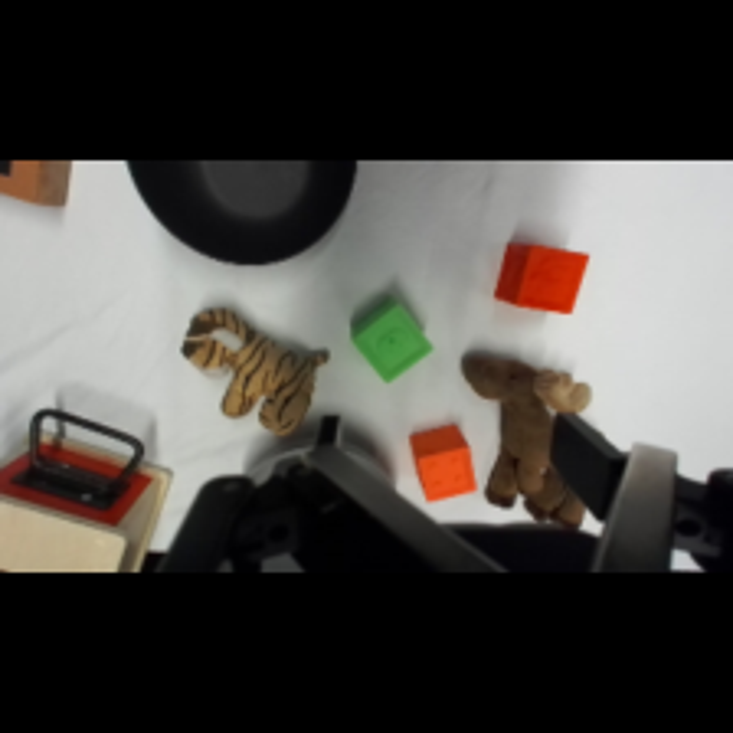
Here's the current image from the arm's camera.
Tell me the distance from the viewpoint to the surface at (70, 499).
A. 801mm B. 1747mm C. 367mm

C. 367mm

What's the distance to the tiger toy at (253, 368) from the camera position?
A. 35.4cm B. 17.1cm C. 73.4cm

A. 35.4cm

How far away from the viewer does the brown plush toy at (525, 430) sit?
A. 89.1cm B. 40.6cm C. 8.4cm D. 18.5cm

B. 40.6cm

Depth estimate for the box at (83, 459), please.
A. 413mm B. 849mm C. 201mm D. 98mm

A. 413mm

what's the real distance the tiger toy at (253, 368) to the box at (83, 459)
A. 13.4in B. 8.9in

B. 8.9in

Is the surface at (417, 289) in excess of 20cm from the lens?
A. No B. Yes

B. Yes

